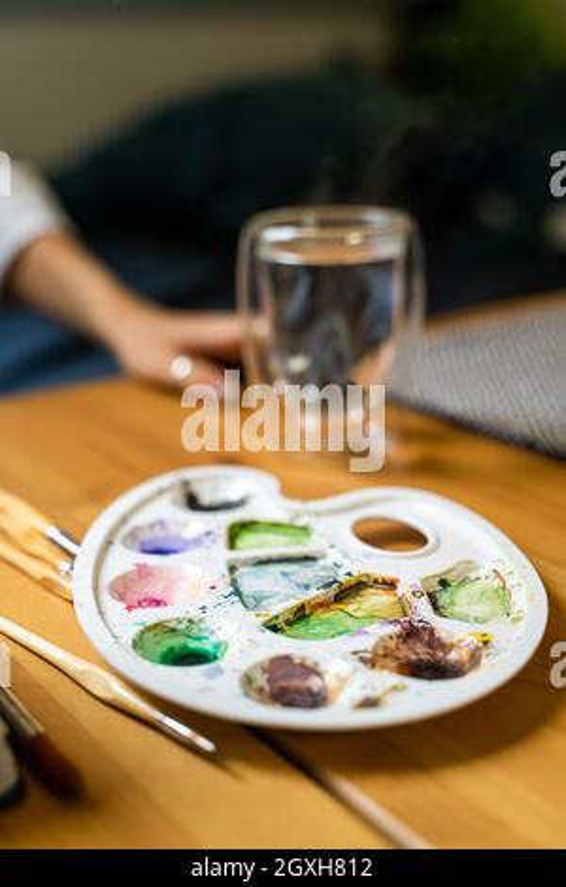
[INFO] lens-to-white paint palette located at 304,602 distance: 0.609 metres.
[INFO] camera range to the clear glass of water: 0.836 metres.
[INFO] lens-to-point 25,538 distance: 0.674 metres.
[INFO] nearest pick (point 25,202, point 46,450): Point 46,450.
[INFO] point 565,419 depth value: 0.781 metres.
